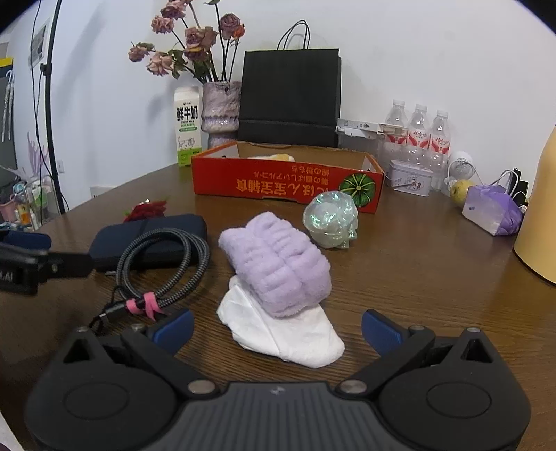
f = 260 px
### Would the fluffy lilac cloth go between two walls 4 cm apart? Yes or no?
no

### In the actual world, the fluffy lilac cloth located at column 275, row 257 is how far from the red box located at column 226, row 169?
28.4 cm

### Which lies at the greater depth: the fluffy lilac cloth or the red box?
the red box

### What is the distance between the camera and the purple bag located at column 489, row 207?
37.4 cm

